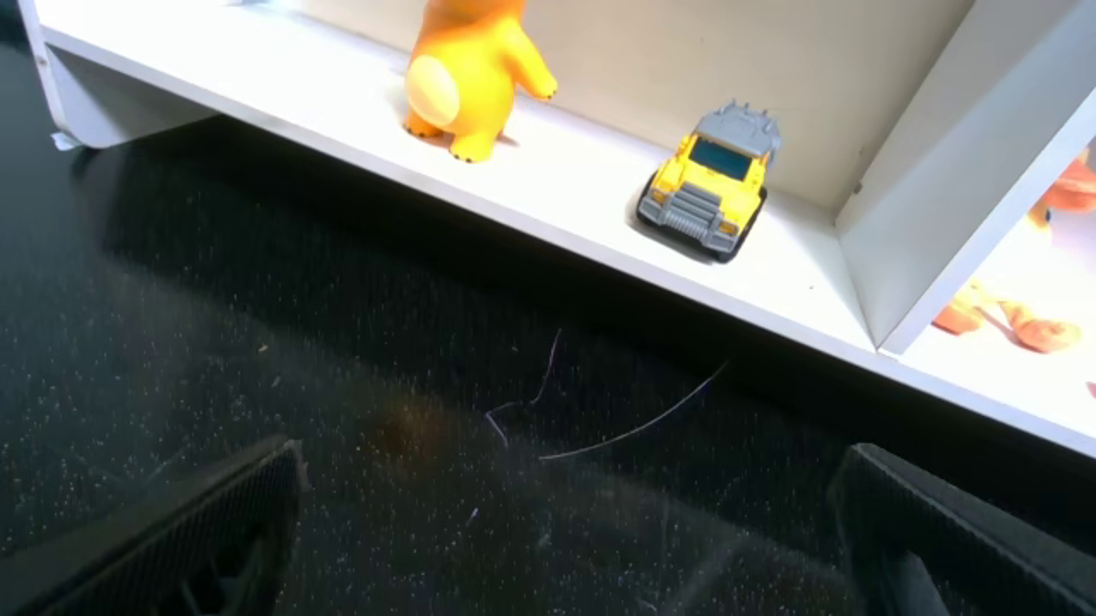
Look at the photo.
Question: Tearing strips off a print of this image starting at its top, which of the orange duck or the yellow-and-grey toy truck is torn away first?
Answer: The orange duck.

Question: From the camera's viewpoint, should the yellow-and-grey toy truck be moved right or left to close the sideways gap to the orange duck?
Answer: Left.

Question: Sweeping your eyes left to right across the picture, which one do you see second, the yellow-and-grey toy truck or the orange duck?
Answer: The yellow-and-grey toy truck.

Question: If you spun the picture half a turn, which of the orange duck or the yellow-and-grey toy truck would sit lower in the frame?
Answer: The orange duck.

